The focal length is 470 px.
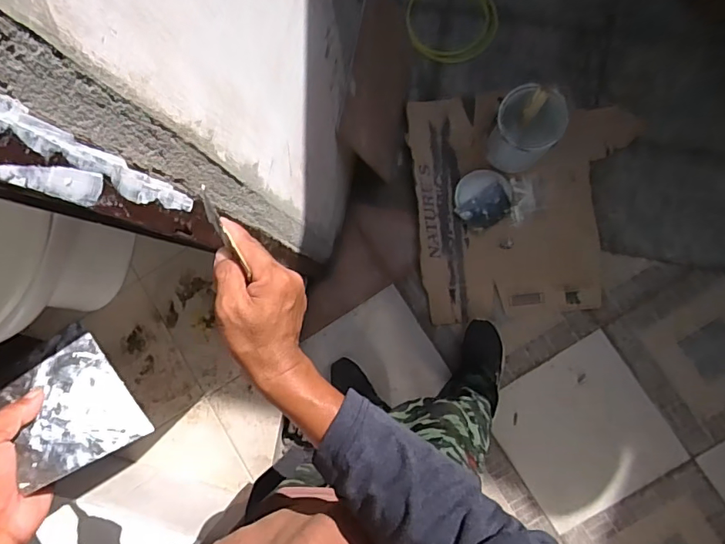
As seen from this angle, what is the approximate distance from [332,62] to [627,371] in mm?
1241

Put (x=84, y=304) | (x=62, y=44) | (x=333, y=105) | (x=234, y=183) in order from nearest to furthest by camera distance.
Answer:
(x=62, y=44) → (x=234, y=183) → (x=333, y=105) → (x=84, y=304)

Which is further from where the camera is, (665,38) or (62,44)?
(665,38)

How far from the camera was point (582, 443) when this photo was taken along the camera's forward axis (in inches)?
57.73

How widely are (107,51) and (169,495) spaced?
131.4cm

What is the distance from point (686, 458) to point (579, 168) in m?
0.943

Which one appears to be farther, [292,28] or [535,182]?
[535,182]

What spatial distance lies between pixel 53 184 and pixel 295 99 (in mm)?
476

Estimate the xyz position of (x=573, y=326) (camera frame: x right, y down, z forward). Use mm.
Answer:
(631, 163, 1457)

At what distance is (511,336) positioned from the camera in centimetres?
142.3

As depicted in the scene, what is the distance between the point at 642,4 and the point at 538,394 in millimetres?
1202

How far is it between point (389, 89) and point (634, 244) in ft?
2.659

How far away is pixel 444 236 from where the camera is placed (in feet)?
4.687

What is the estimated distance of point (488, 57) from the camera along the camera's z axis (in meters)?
1.413

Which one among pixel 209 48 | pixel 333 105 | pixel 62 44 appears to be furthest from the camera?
pixel 333 105

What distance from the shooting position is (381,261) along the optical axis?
143.8 cm

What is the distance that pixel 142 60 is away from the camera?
0.310 metres

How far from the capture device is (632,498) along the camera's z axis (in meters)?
1.447

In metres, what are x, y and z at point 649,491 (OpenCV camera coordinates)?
(0.837, 0.642, 1.432)

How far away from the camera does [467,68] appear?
1414 mm

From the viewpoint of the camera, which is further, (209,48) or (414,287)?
(414,287)

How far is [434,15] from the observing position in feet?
4.985

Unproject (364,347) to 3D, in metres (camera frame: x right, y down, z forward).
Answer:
(0.003, 0.227, 1.437)
